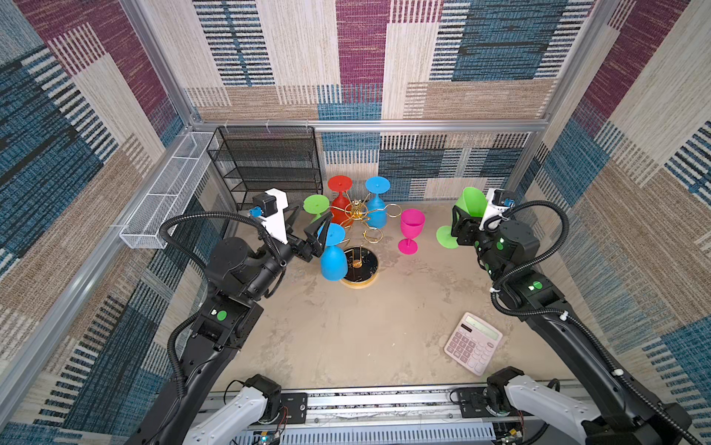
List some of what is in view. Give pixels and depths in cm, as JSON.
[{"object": "black mesh shelf rack", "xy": [249, 161], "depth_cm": 109.0}, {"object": "pink calculator", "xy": [472, 335], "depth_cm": 85.3}]
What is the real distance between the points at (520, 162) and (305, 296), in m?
0.949
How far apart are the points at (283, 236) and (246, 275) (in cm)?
10.1
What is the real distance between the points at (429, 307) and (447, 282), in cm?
12.1
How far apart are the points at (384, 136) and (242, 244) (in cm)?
75.8
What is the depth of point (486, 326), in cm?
84.7
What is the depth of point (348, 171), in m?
1.143
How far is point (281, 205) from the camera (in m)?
0.471
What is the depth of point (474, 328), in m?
0.855
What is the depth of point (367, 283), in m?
0.992
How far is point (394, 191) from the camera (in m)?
1.232
